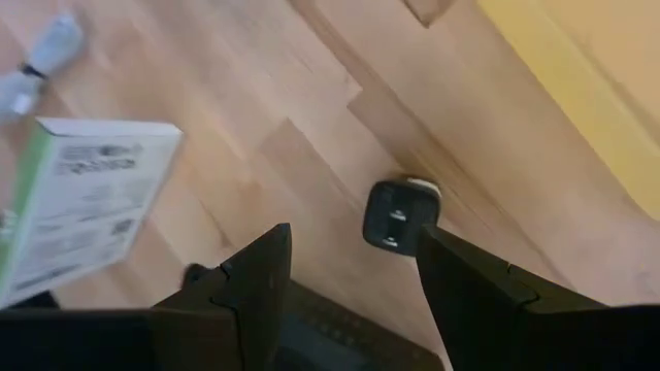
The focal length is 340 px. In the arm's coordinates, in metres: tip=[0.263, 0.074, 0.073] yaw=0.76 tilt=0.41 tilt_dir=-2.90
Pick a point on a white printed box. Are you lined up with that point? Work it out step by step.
White printed box: at (95, 161)
Where the gripper would land: (395, 200)
Error right in the picture: about -0.152 m
Error up in the picture: about 0.019 m
Picture right, in the arm's axes = (cos(yaw), sin(yaw)) = (cos(0.76), sin(0.76)) = (0.725, 0.689)
Picture up, in the arm's axes = (-sin(yaw), cos(yaw)) = (-0.689, 0.725)
Move = error right * picture right + error up * picture up = -0.152 * (0.725, 0.689) + 0.019 * (-0.689, 0.725) = (-0.123, -0.091) m
New position = tip + move = (0.263, 0.074) + (-0.123, -0.091) = (0.140, -0.017) m
Length of the move = sqrt((-0.123)^2 + (-0.091)^2) = 0.153 m
Lined up (within 0.02 m)? 0.153 >= 0.02, so no
